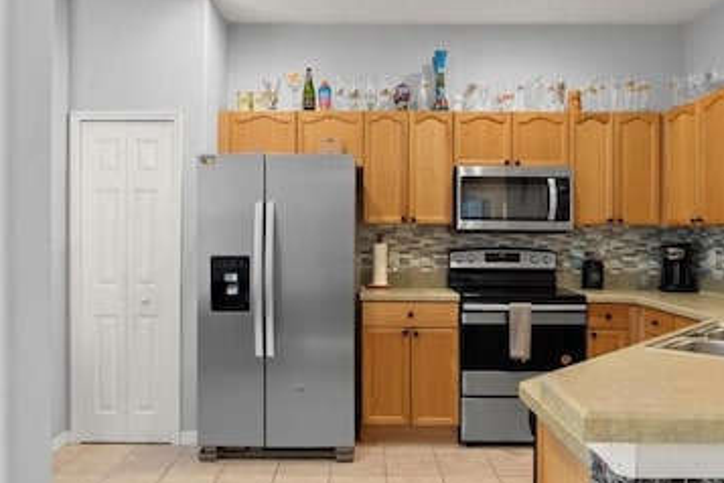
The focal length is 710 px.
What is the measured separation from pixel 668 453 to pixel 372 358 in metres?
3.42

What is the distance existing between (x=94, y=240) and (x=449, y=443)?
2.61m

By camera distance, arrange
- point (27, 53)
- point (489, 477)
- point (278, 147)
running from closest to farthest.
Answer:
point (27, 53) < point (489, 477) < point (278, 147)

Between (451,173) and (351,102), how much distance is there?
2.89 ft

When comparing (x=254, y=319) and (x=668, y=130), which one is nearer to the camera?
(x=254, y=319)

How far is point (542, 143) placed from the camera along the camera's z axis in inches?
193

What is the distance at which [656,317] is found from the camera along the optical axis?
4337 millimetres

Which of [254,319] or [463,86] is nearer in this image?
[254,319]

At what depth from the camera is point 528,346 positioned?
4.47 meters

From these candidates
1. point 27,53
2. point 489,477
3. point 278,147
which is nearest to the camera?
point 27,53

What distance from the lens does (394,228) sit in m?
5.18

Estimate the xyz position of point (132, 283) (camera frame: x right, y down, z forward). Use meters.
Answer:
(-1.45, 0.26, 4.46)

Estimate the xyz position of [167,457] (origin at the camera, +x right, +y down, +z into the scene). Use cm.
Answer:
(-117, 130, 423)

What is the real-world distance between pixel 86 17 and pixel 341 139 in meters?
1.81

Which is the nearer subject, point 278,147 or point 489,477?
point 489,477

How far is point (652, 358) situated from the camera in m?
1.68

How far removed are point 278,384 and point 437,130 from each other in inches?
79.4

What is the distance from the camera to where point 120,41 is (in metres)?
4.49

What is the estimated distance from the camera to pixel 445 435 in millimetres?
4581

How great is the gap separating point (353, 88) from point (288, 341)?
199 centimetres

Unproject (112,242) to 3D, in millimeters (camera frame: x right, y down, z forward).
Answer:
(-1580, 7, 4464)

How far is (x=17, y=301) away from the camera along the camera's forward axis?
108 centimetres

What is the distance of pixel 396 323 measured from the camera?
4.57 metres
